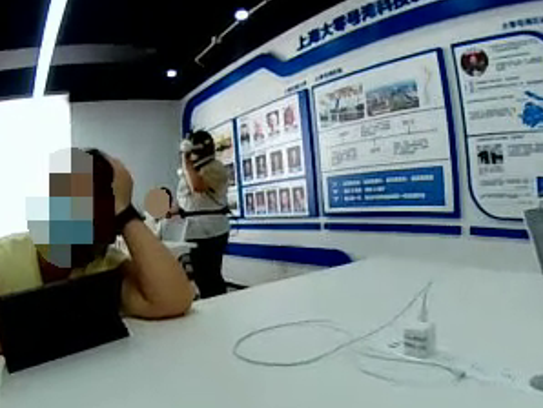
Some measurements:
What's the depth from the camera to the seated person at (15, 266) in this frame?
63.0 centimeters, roughly.

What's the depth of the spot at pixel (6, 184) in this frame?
357.8 centimeters, roughly.

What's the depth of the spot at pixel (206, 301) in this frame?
80.7 centimeters, roughly.

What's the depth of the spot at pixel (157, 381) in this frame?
41.5 centimeters, roughly.

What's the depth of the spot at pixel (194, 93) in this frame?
470.6 centimeters, roughly.

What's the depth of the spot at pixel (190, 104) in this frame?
478.5 centimeters, roughly.

